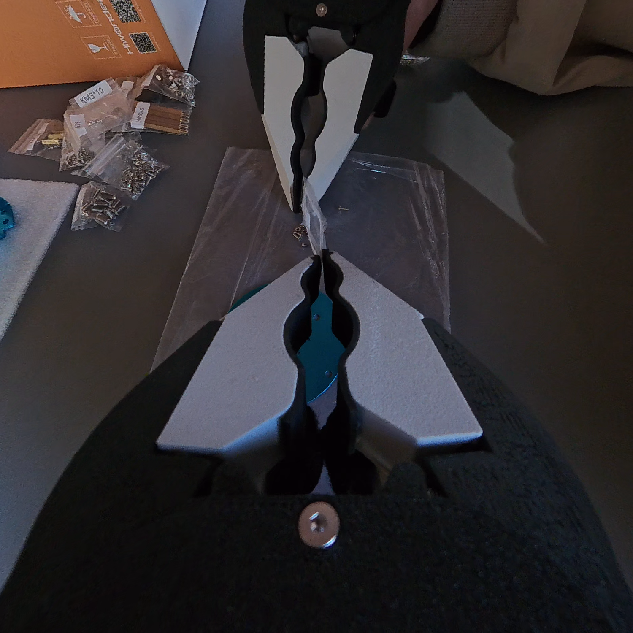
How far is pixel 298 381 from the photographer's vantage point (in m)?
0.079

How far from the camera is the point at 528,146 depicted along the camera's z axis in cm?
24.1

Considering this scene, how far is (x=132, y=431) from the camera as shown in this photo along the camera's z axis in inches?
2.75

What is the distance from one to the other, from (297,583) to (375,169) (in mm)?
254

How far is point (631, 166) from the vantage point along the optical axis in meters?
0.227

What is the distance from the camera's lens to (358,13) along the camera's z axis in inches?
6.46

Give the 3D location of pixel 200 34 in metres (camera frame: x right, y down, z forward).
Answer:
(-0.117, -0.288, 0.324)

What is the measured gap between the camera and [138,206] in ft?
0.844

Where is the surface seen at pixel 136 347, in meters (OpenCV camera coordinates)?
(-0.112, 0.017, 0.220)

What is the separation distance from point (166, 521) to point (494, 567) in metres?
0.046

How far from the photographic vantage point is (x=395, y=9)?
0.163m

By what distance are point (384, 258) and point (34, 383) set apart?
23.2cm

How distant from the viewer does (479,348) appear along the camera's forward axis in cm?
19.9

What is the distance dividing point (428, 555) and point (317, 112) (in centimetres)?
30.7

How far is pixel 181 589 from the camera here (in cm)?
4.7

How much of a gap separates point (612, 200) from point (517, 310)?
0.112m

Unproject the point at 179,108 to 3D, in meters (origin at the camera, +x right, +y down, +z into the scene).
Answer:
(-0.119, -0.184, 0.286)
